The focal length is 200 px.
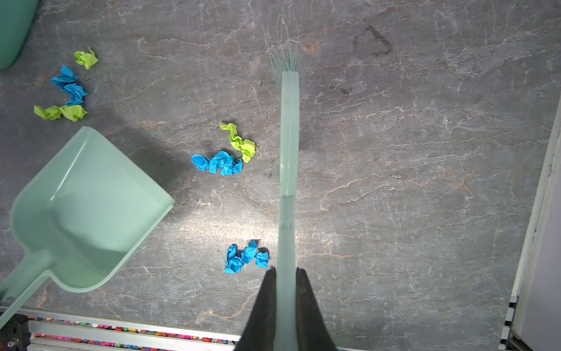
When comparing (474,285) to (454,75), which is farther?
(474,285)

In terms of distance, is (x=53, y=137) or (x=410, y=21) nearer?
(x=410, y=21)

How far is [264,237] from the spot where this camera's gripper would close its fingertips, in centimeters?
19.8

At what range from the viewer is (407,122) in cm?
25.4

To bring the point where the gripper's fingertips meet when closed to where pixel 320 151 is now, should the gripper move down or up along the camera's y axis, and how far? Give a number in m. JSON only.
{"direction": "up", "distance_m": 0.073}

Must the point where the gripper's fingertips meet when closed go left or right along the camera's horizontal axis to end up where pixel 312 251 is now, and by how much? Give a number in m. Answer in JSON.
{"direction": "right", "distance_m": 0.043}

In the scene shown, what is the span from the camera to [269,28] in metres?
0.249

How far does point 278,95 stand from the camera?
259mm

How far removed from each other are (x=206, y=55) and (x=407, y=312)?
441 mm

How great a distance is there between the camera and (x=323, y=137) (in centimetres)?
26.3

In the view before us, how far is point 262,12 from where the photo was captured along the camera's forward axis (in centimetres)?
24.8

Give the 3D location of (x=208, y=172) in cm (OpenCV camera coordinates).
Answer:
(-10.6, 0.4, 27.8)

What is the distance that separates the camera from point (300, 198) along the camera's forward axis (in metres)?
0.275

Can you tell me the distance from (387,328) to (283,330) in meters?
0.321

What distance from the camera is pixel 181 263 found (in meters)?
0.299

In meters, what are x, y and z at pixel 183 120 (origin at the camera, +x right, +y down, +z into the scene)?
(-0.139, -0.062, 0.271)

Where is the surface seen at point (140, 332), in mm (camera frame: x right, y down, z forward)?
(-240, 255, 328)

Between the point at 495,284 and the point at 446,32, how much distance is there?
1.069 ft

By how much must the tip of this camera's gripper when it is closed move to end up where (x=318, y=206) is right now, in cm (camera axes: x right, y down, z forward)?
(4.9, -0.2, 18.1)

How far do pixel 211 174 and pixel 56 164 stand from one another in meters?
0.179

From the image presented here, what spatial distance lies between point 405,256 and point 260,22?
354 millimetres

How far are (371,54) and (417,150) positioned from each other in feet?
0.426

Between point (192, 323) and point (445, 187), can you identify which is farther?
point (192, 323)

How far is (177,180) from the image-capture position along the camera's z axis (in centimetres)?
28.2

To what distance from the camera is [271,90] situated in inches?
10.19
